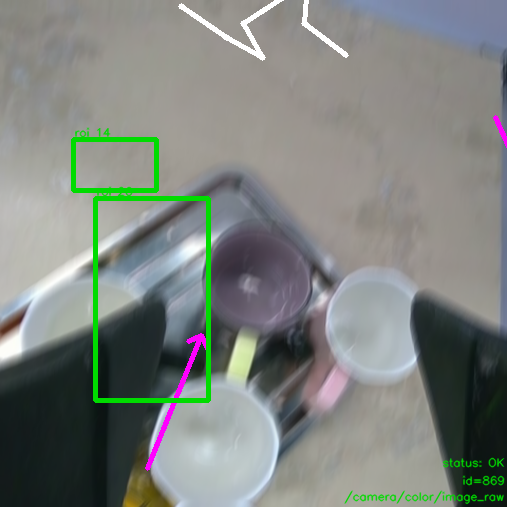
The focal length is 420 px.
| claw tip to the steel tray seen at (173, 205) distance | 11.9 in |
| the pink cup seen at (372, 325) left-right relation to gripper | Right |
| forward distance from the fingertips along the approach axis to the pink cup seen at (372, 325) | 4.2 in |
